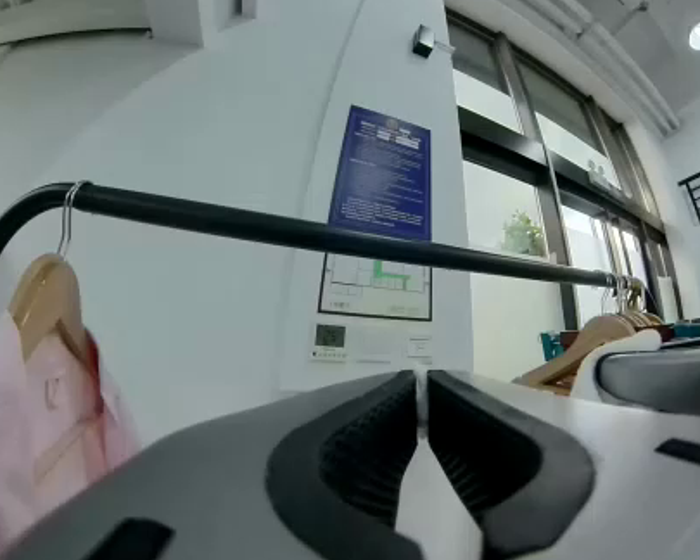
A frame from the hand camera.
1. What distance is the spot at (403,152) from the camera at? No need to be exact. Don't use digits.
seventy-six centimetres
2. Could you figure out which of the spot at (401,273) and the spot at (503,329) is farther away?
the spot at (503,329)
3. Say whether the spot at (346,298) sits closer to the lens than the spot at (445,61) does. True or false?
true
4. Any idea how far the spot at (403,152) is from the spot at (401,273)? No need to be exact. Don't use digits.
forty centimetres
5. How far is the spot at (488,21) from me, looking through this camera? No need to be exact. Don't use digits.
one hundred sixty-eight centimetres
6. How far off is the spot at (434,68) from whoever took this picture? No need to be exact. Don't use digits.
ninety centimetres
7. distance from the spot at (488,21) to the spot at (503,329)? No need to be exact. Don't use digits.
three hundred eight centimetres
